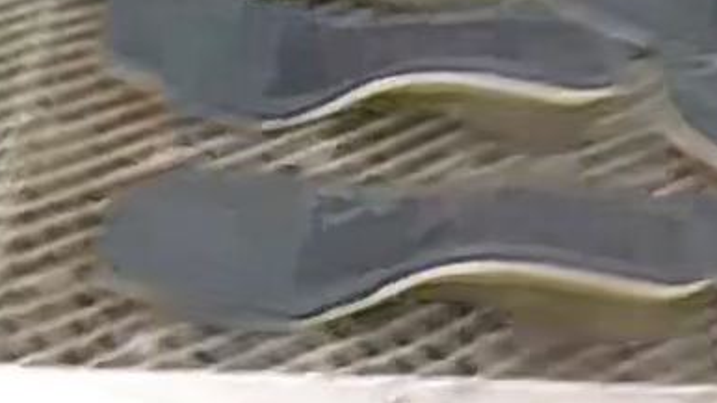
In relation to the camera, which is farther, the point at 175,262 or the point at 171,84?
the point at 171,84

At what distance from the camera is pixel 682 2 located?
0.713 metres

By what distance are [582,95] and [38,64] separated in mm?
250

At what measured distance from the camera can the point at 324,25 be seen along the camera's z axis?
0.667m

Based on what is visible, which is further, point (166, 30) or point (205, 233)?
point (166, 30)

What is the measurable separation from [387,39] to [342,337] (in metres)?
0.187

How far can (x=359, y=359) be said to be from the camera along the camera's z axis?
523 millimetres

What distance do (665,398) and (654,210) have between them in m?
0.121

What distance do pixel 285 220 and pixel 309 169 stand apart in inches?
1.80

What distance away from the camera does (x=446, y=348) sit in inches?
20.93

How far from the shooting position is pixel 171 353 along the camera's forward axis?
1.723 ft

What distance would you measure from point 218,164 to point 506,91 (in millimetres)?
136

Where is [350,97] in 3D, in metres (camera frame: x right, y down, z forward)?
(-0.004, -0.047, 0.636)

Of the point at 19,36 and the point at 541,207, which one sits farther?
the point at 19,36

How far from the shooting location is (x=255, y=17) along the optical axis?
670 mm

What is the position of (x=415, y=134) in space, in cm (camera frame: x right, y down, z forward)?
(2.5, -3.0, 62.6)

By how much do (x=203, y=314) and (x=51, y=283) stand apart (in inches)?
2.41

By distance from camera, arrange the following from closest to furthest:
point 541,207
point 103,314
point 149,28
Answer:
point 103,314 → point 541,207 → point 149,28

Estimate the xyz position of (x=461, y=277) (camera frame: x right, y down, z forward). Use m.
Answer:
(0.040, 0.030, 0.547)

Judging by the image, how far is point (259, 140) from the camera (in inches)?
24.29

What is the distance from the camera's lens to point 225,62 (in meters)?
0.645

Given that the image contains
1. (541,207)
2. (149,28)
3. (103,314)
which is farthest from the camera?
(149,28)

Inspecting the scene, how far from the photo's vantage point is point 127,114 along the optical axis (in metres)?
0.617
